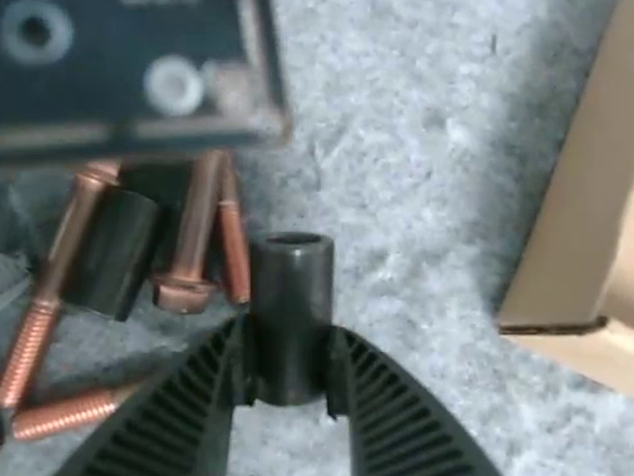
The camera's distance to the black sleeve near (291, 287) comes out to 121 millimetres.
Taking the spot at pixel (288, 273) as the reference, the spot at pixel (39, 233) is farther away by 42 millimetres.
Judging by eye, the spot at pixel (143, 219) is 155 millimetres from the camera.
Judging by eye, the spot at pixel (43, 346) is 154 millimetres from the camera.
In this image, the depth of the spot at pixel (183, 193) is roughly 169 millimetres.
The Euclidean distance from the spot at pixel (43, 346) to the black sleeve near (291, 287) measures 78 millimetres.
Relative to the camera, the spot at pixel (286, 422) sits at a depth of 161 millimetres.
The distance between the lens and the spot at pixel (607, 439) is 171 millimetres.
